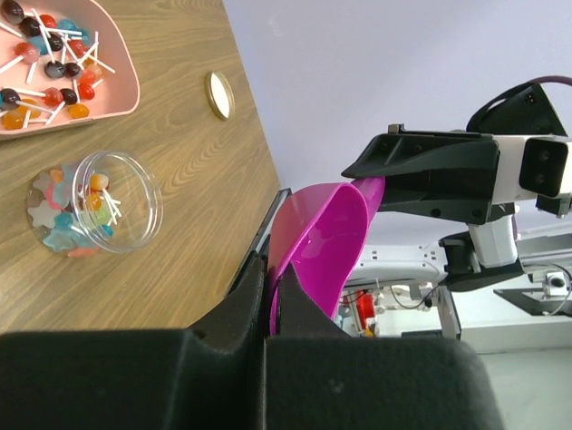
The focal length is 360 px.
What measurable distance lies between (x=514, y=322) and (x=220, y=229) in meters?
2.99

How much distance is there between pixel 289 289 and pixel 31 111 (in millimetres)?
275

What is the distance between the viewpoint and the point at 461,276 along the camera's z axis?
598 mm

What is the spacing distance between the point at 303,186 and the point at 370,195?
651mm

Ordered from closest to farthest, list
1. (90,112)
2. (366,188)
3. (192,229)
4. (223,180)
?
(366,188) < (90,112) < (192,229) < (223,180)

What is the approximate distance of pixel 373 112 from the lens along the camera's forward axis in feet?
2.62

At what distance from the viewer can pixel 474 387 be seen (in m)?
0.03

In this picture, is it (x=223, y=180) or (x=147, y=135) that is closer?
(x=147, y=135)

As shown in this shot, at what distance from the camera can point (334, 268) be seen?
0.20 meters

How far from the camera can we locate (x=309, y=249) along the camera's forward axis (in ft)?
0.66

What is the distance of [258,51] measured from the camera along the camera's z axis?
0.79 meters

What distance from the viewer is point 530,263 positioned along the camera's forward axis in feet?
2.80

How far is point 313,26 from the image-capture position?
0.75m

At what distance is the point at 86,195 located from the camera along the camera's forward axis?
0.28 m

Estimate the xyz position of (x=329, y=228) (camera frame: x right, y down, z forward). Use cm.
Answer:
(2.5, 0.7, 20.0)

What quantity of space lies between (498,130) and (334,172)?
0.54 m

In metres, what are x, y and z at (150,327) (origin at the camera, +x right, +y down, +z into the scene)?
(-0.144, 0.120, 0.377)

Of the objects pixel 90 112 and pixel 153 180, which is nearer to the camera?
pixel 90 112

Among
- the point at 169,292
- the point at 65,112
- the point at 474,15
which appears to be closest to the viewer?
the point at 65,112

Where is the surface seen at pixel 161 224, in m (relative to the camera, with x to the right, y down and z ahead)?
(-0.148, 0.012, 0.424)

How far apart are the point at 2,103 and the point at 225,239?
354 millimetres

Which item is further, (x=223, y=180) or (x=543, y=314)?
(x=543, y=314)

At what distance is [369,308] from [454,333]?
0.68 meters
